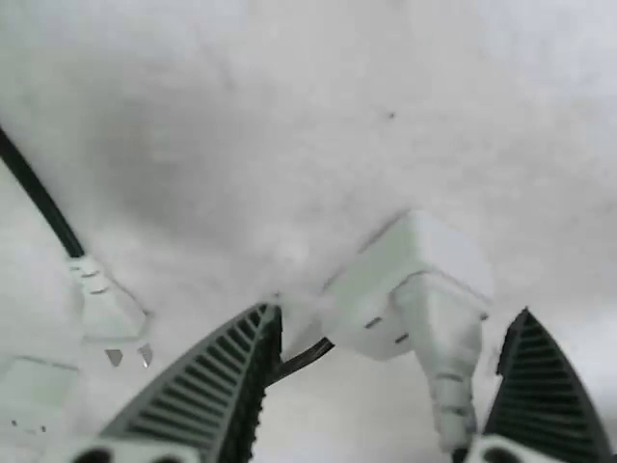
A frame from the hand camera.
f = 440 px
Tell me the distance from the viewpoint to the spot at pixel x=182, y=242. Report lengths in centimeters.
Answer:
14.3
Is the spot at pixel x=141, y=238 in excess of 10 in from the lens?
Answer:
no
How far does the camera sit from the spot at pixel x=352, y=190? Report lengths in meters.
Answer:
0.122
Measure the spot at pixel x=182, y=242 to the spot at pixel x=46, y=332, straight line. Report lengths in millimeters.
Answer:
91
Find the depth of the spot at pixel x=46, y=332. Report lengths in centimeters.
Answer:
18.7
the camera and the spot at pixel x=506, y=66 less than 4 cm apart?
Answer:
no
